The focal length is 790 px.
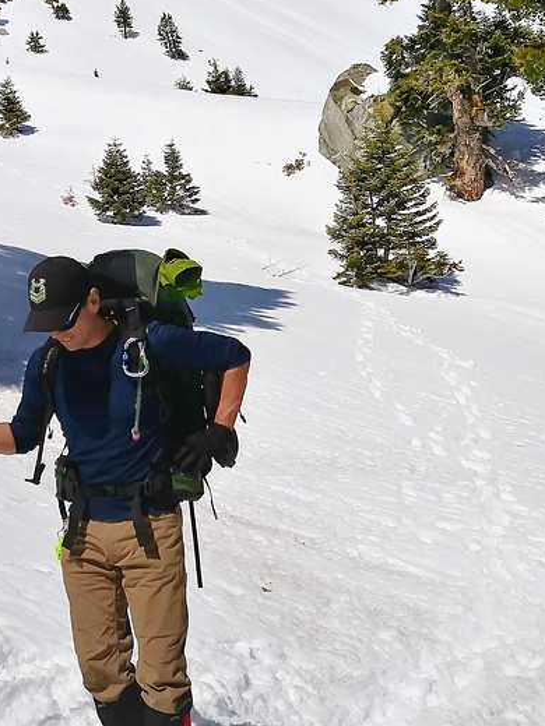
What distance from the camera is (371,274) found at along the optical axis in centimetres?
2573

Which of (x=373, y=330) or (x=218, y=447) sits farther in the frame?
(x=373, y=330)

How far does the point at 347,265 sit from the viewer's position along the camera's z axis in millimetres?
25962

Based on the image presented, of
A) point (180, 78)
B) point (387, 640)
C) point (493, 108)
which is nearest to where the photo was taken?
point (387, 640)

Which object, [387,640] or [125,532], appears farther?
[387,640]

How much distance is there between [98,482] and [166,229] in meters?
27.6

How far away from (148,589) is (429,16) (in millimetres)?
30697

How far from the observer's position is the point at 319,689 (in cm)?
532

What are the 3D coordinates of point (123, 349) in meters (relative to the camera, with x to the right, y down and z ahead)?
(-0.60, -0.05, 3.12)

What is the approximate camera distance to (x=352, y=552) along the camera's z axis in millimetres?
7759

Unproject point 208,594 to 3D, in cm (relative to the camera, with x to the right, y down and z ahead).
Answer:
(-51, 179, 622)

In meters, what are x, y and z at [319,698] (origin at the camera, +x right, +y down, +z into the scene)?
(0.28, 2.14, 5.21)

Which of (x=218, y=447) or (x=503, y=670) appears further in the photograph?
(x=503, y=670)

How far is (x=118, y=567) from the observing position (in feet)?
10.9

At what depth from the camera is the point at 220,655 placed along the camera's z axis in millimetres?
5291

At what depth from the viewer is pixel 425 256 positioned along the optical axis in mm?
25634

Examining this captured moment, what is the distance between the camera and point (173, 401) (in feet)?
10.9

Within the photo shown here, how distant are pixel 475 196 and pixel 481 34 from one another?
6.02 metres

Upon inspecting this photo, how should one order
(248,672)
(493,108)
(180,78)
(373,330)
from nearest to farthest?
1. (248,672)
2. (373,330)
3. (493,108)
4. (180,78)

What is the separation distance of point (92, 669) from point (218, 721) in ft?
4.96

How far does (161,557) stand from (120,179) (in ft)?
98.4

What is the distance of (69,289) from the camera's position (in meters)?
2.94

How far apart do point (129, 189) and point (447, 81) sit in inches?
505
